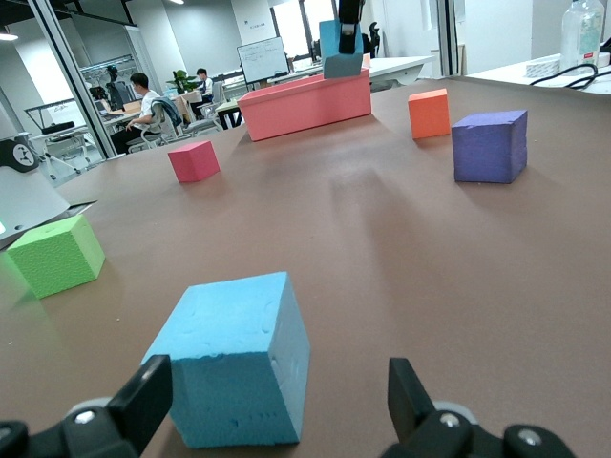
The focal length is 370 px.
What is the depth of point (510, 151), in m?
0.365
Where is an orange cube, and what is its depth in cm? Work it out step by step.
Pixel: (430, 112)
Endpoints: (426, 92), (432, 135)
Size in the image = √((432 − 426)² + (135 − 92)²) = 43 px
Actual size ≈ 7.1 cm
Distance = focal length × actual size / size in the image = 370 × 7.1 / 43 = 61.1 cm
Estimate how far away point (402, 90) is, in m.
1.168
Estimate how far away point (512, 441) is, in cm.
9.4
